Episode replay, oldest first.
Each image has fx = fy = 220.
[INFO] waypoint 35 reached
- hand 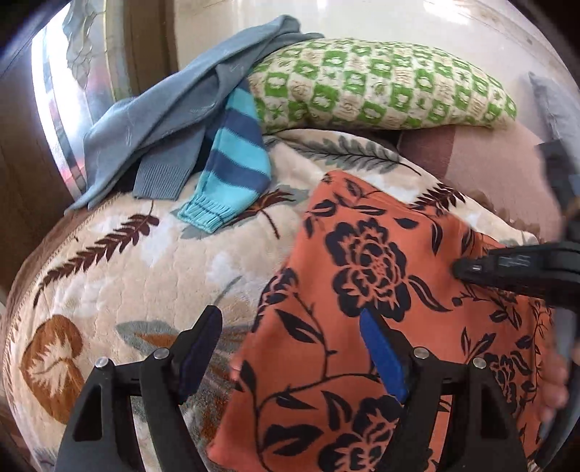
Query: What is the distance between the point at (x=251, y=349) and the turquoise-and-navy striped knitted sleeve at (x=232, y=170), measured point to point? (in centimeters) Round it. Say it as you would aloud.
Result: twenty-three centimetres
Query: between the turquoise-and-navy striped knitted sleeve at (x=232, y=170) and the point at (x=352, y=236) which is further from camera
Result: the turquoise-and-navy striped knitted sleeve at (x=232, y=170)
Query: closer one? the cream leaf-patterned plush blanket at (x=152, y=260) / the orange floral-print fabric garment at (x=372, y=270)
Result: the orange floral-print fabric garment
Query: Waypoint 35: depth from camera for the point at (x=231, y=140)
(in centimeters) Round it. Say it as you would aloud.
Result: twenty-seven centimetres
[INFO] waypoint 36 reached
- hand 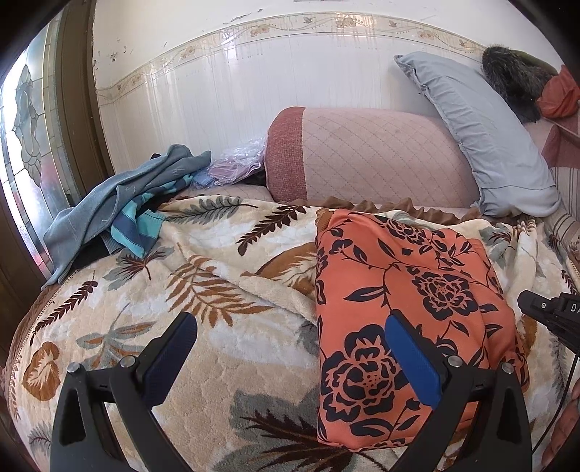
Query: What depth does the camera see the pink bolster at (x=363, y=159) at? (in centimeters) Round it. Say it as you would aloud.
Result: forty-five centimetres
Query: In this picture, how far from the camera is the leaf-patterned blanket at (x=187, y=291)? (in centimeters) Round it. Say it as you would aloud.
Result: twenty-eight centimetres
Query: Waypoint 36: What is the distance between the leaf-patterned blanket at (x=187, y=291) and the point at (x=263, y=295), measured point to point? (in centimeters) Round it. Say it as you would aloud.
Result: eleven centimetres
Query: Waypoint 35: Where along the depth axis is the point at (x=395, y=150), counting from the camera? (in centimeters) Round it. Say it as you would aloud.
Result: forty centimetres
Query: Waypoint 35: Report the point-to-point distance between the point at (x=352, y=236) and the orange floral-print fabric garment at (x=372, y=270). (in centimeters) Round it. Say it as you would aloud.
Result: three centimetres
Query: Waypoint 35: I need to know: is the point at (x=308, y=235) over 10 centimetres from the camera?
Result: yes
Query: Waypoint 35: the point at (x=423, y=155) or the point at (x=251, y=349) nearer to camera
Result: the point at (x=251, y=349)
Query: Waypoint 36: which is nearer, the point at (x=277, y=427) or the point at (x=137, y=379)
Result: the point at (x=137, y=379)
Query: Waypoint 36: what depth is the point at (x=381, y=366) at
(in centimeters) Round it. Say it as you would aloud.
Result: thirteen centimetres
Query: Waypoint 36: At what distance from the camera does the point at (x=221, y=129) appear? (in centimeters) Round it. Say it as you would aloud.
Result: seventy-four centimetres
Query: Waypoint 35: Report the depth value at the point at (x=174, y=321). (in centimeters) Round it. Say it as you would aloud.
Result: fifteen centimetres
